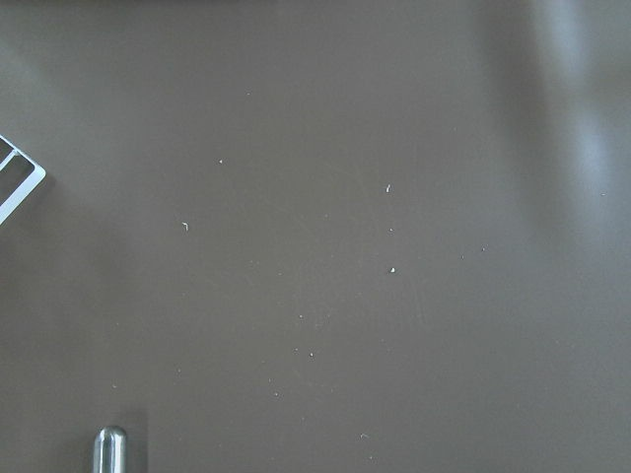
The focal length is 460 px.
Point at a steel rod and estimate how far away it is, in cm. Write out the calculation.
Location: (110, 448)
Opposite edges: (92, 449), (125, 450)
Size in the image = √((125 − 92)² + (450 − 449)²) = 33 px
Actual size ≈ 2.3 cm
Distance from the camera = focal length × actual size / size in the image = 460 × 2.3 / 33 = 32.1 cm
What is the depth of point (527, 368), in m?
0.37
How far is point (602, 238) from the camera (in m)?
0.40
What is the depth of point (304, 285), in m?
0.38
